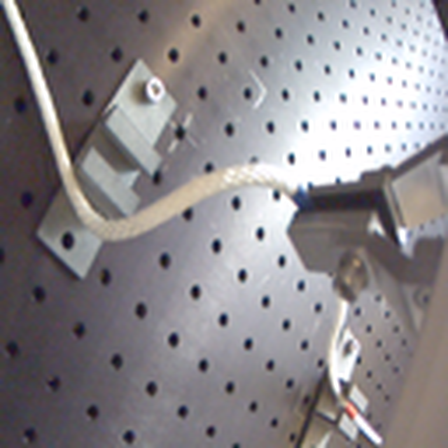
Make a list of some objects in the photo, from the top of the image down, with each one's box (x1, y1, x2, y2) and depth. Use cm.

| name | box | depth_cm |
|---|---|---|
| gray cable clip bracket | [38, 60, 175, 276] | 15.4 |
| silver screw | [144, 77, 164, 105] | 18.5 |

